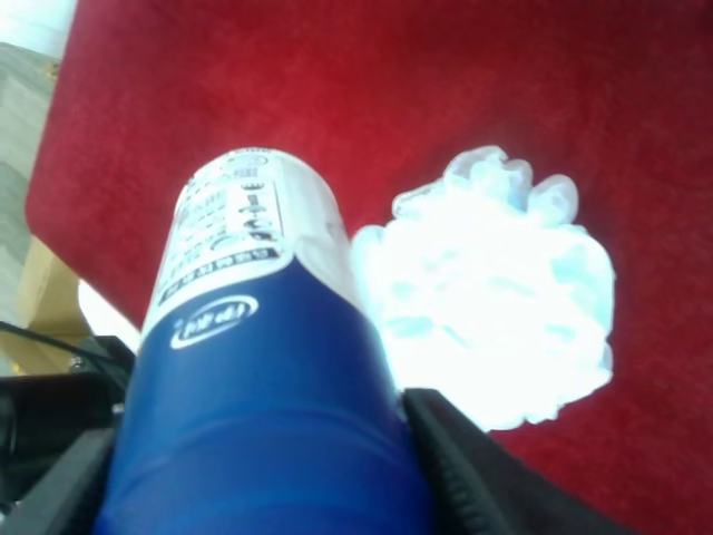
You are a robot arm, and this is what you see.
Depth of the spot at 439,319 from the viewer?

32.0 centimeters.

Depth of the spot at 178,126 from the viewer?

58.1 centimeters.

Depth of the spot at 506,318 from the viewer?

31.6 centimeters.

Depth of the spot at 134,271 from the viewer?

60.6 centimeters.

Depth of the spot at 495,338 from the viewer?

31.6 centimeters.

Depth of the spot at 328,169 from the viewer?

49.5 centimeters.

